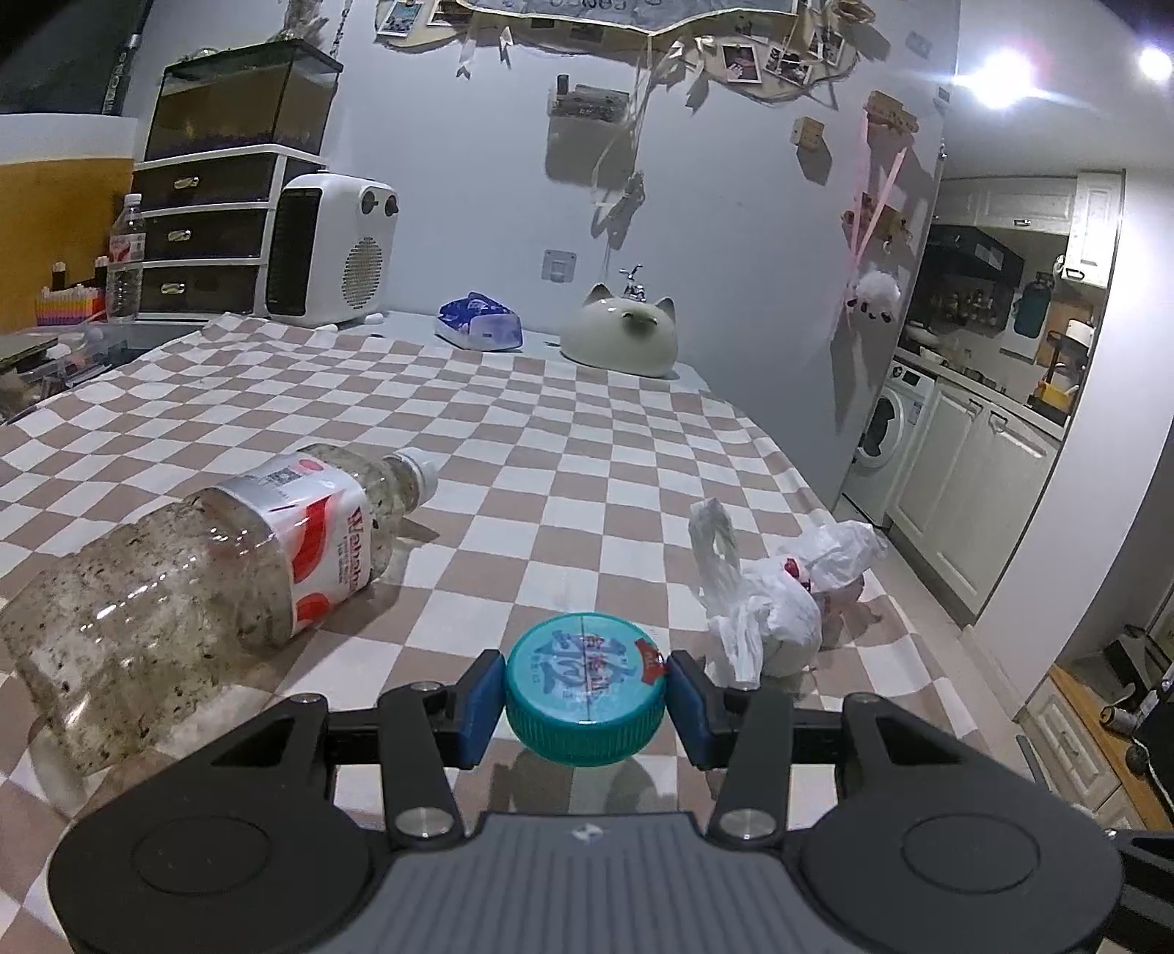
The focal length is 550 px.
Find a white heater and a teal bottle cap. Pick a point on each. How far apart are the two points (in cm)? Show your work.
White heater: at (330, 249), depth ≈ 59.8 cm
Teal bottle cap: at (585, 686), depth ≈ 13.1 cm
Gap across the image ≈ 53.8 cm
Depth gap = 59.8 - 13.1 = 46.7 cm
Straight-line distance = √(gap across the image² + depth gap²) = √(53.8² + 46.7²) = 71.2 cm
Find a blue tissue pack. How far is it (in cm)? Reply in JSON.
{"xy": [479, 330], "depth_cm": 69.3}
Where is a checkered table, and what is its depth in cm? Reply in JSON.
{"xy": [587, 456], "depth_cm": 43.6}
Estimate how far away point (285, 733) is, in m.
0.084
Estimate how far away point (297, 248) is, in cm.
56.9
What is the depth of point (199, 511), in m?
0.162
